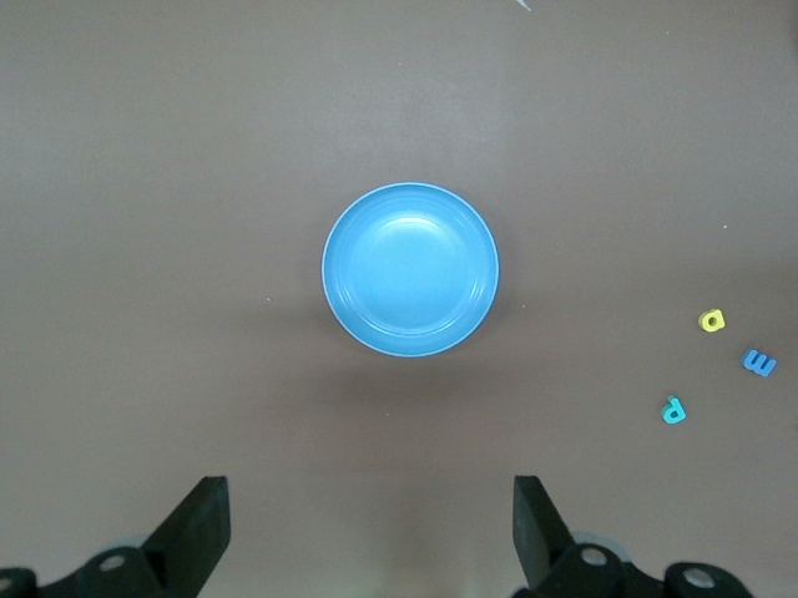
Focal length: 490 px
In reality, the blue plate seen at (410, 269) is 0.200 m wide.
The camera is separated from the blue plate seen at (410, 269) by 0.559 m.
